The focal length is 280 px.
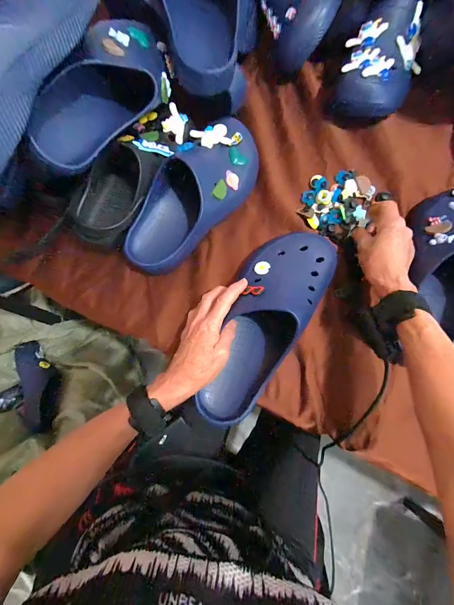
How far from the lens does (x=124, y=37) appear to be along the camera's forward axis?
0.376 metres

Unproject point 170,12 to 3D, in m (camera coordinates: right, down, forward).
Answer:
(-0.073, -0.378, 0.364)

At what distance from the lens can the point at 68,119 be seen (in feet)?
1.106

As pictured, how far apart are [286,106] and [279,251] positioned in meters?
0.295

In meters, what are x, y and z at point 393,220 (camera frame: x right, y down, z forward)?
(0.216, -0.106, 0.363)

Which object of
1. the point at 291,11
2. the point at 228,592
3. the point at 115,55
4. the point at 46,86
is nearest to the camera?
the point at 228,592

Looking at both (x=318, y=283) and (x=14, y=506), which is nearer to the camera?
(x=14, y=506)

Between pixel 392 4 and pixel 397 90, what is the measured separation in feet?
0.398

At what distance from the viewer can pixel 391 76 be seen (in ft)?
1.403

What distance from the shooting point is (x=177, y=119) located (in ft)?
1.428

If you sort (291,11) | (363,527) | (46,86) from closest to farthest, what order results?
(46,86)
(291,11)
(363,527)

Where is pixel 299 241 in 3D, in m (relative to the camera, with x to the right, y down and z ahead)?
(0.102, -0.086, 0.394)

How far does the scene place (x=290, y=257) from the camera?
38.4 centimetres

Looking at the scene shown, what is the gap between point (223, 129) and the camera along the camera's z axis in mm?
428

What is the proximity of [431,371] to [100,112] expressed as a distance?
0.488m

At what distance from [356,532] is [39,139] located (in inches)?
48.91

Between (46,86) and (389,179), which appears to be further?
(389,179)

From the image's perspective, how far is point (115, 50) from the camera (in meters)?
0.358

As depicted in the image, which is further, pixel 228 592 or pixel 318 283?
pixel 318 283

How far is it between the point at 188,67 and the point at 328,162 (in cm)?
26.1

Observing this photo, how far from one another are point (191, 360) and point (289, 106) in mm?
473

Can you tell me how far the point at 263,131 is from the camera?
494mm

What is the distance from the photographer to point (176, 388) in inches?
12.97
